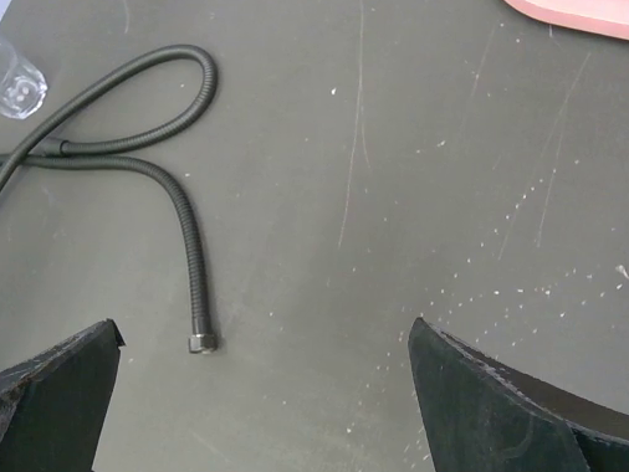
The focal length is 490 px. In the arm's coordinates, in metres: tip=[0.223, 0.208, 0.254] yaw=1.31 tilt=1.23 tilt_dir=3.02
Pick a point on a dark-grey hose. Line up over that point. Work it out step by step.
Dark-grey hose: at (184, 226)
Where the gripper would land: (383, 392)
Offset right in the picture ≈ -0.172 m
Offset up in the picture ≈ 0.154 m
Picture right, in the arm's axes = (cos(yaw), sin(yaw)) = (cos(1.31), sin(1.31)) = (0.258, 0.966)
Picture up, in the arm's axes = (-sin(yaw), cos(yaw)) = (-0.966, 0.258)
Move = offset right × picture right + offset up × picture up = -0.172 × (0.258, 0.966) + 0.154 × (-0.966, 0.258) = (-0.193, -0.126) m
Goal = tip + move = (0.223, 0.208) + (-0.193, -0.126) = (0.030, 0.082) m
Length of the move = √((-0.193)² + (-0.126)²) = 0.230 m
Lined up before moving (within 0.02 m)? 0.230 ≥ 0.02, so no
